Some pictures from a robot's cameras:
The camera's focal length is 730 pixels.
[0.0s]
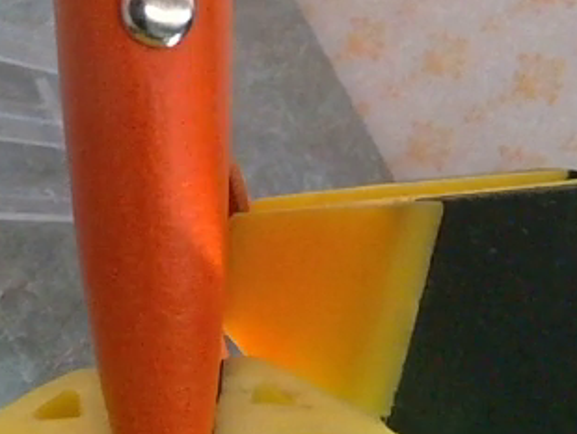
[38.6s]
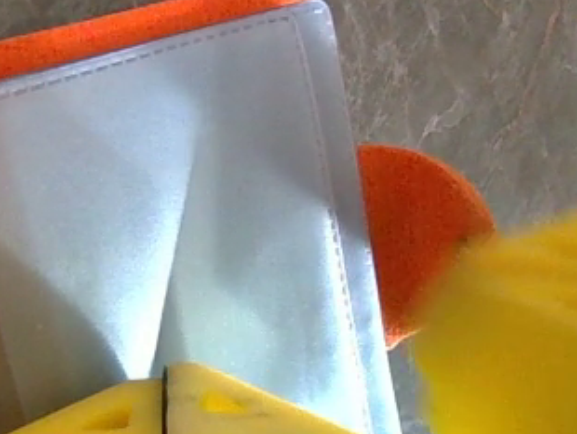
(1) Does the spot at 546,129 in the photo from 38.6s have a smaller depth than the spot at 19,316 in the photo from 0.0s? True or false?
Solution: true
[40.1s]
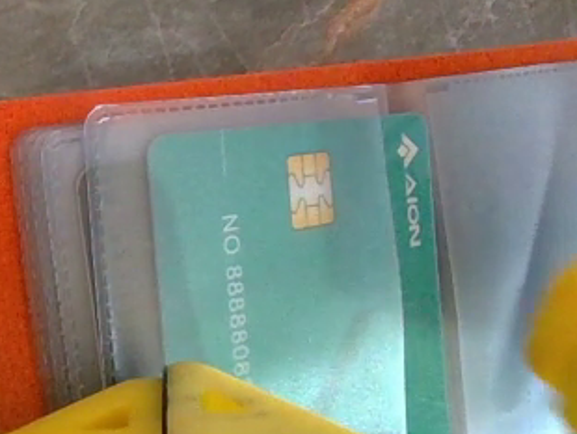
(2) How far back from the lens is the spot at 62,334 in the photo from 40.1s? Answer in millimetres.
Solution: 91 millimetres
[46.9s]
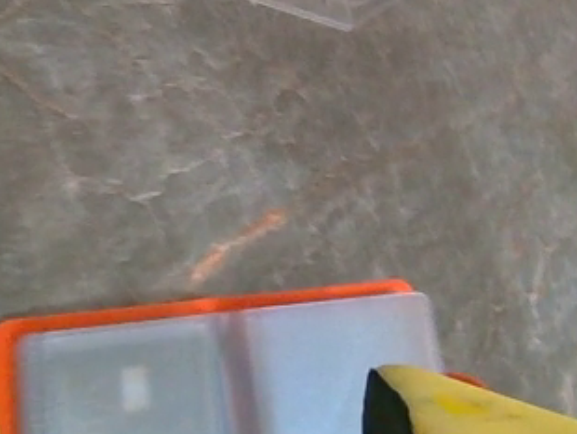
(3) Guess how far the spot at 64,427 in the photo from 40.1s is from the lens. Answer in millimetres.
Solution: 75 millimetres
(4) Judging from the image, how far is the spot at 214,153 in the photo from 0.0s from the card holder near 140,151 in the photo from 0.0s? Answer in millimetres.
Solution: 7 millimetres
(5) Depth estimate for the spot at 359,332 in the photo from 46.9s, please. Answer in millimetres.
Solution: 247 millimetres
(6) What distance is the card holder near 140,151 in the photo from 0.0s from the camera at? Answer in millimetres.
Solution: 58 millimetres
